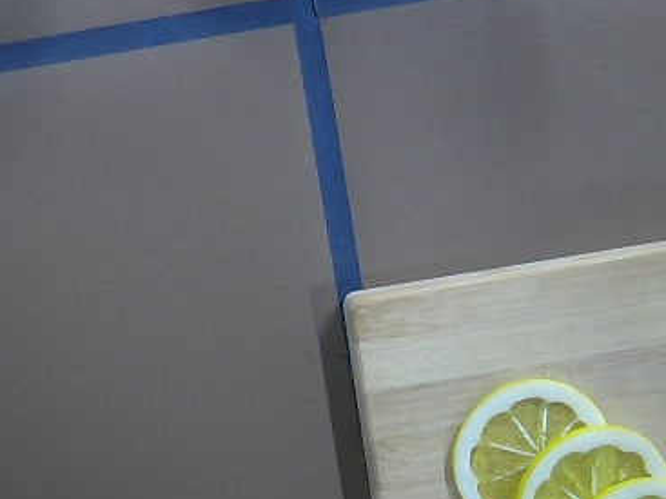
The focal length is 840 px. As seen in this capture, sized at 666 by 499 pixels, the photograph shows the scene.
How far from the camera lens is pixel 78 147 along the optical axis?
0.31 metres

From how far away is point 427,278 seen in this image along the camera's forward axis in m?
0.32

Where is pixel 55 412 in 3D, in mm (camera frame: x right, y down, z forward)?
(-105, 62, 311)

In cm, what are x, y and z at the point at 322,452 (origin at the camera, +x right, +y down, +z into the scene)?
(-0.4, 7.8, 32.0)

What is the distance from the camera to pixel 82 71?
31.0 cm

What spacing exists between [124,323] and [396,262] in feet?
0.34

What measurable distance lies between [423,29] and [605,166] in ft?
0.28

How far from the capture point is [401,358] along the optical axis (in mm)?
307

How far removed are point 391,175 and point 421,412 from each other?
3.50 inches

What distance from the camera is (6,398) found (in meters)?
0.31

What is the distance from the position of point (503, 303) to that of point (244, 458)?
11.3 cm

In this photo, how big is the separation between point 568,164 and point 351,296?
96mm

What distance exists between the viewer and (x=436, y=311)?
307 mm

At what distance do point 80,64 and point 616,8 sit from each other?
19.7 centimetres

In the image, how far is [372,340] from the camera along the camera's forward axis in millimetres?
306

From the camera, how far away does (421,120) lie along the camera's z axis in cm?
32.0

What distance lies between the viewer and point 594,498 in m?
0.30

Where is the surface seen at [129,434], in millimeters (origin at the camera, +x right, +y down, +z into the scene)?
(-77, 70, 314)
